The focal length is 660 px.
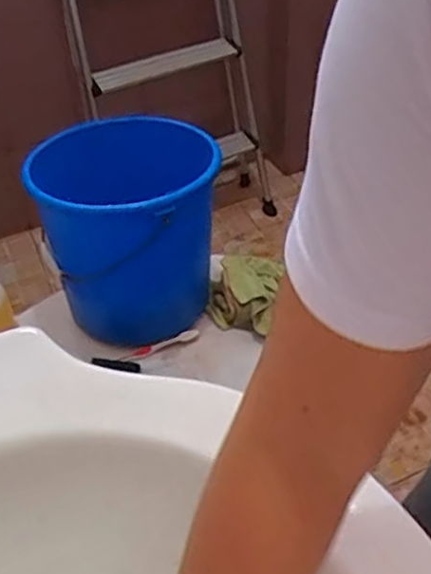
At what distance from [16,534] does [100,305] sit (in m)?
0.429

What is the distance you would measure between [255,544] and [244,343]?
61.5cm

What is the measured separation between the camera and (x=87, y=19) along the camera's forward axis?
1.365 m

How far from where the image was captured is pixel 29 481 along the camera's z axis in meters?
0.504

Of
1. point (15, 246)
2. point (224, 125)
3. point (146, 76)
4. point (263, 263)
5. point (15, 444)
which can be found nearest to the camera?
point (15, 444)

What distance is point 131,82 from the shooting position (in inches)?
61.52

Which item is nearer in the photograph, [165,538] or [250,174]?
[165,538]

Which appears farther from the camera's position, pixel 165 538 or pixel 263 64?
pixel 263 64

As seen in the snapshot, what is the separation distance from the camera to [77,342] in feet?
3.518

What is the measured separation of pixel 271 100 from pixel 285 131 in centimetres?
14.1

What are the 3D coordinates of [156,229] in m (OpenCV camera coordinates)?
(-0.075, -0.073, 0.829)

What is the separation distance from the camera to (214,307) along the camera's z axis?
0.994m

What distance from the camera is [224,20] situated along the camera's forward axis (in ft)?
5.146

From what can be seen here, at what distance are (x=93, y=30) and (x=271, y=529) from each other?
1.272 metres

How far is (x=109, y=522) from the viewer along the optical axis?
1.694 ft

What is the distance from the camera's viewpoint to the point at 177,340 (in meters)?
0.969

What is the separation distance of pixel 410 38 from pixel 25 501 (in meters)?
0.436

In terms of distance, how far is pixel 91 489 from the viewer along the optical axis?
0.515 meters

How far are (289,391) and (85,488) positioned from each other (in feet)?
0.845

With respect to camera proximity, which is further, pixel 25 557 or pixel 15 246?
pixel 15 246

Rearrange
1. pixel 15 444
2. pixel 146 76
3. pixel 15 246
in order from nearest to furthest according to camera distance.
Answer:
pixel 15 444 → pixel 146 76 → pixel 15 246

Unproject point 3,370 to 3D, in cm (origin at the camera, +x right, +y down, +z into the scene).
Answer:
(-17.3, 6.7, 54.4)

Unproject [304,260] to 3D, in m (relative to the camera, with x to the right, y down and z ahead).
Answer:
(0.037, -0.011, 0.281)
